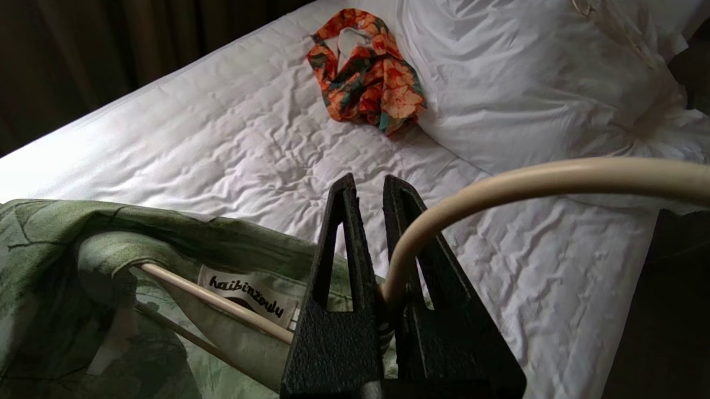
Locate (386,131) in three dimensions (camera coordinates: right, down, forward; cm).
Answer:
(7.5, -16.8, 97.2)

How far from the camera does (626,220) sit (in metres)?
0.988

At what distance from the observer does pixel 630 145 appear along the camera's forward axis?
0.948 m

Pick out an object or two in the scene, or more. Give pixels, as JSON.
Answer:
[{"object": "label", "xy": [241, 291]}, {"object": "shirt", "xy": [68, 256]}, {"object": "hanger", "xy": [562, 176]}]

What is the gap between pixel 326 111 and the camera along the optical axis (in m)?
1.026

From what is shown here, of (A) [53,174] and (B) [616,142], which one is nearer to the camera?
(A) [53,174]

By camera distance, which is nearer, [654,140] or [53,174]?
[53,174]

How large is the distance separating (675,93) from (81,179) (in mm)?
1495

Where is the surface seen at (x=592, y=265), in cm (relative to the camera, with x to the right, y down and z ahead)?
(51.7, 14.4, 88.0)

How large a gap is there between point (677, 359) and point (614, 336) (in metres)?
1.063

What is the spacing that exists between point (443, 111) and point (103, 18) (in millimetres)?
1476

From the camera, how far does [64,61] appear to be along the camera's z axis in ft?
5.099

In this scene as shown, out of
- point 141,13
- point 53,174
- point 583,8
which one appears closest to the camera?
point 53,174

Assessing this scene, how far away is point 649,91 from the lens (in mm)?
987

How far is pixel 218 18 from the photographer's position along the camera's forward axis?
1.703m

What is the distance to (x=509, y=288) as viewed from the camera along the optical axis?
807mm

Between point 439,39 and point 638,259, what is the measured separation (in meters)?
0.706

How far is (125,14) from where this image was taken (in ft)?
4.916
